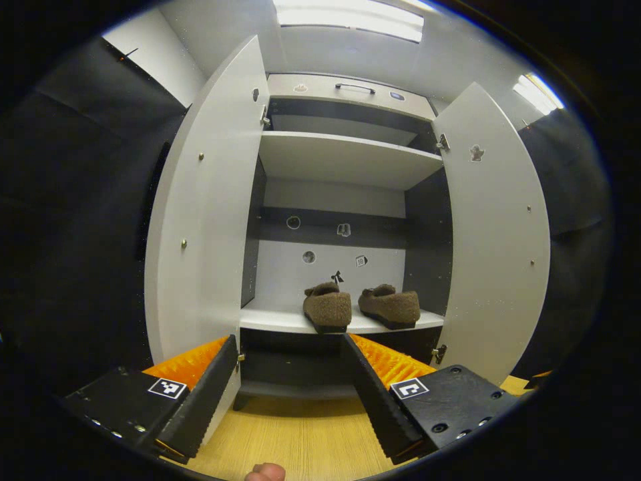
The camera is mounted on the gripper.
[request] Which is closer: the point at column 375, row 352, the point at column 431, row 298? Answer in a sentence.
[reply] That's the point at column 375, row 352.
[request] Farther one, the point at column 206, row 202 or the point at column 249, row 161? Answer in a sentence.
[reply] My answer is the point at column 249, row 161.
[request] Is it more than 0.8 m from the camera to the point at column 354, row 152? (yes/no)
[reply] no
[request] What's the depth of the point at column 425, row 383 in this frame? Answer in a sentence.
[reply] It's roughly 0.068 m from the lens.
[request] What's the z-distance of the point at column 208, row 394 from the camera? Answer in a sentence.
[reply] The point at column 208, row 394 sits about 0.070 m away.
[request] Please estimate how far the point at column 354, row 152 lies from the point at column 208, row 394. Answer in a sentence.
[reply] They're about 0.530 m apart.
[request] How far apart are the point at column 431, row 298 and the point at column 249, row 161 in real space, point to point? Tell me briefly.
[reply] Just about 0.555 m.
